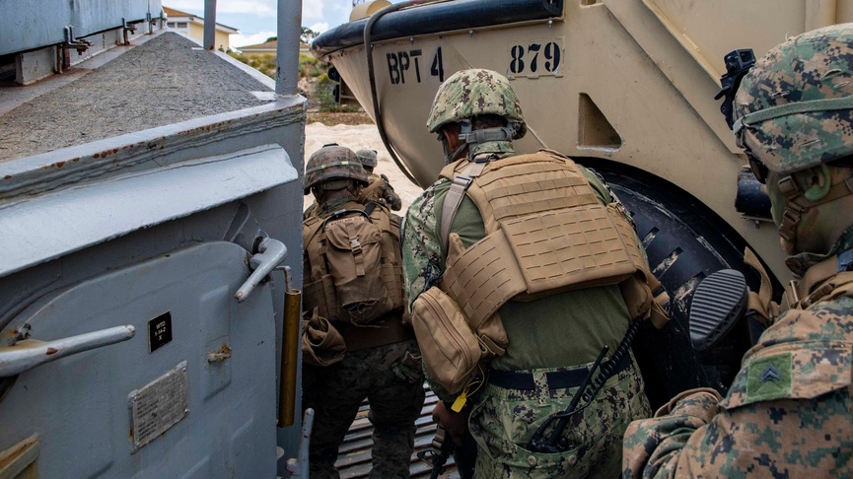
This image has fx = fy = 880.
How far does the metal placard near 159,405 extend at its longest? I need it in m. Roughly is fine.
0.2 m
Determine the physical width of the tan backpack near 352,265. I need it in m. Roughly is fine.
0.3 m
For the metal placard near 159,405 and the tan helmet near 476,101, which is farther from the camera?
The tan helmet
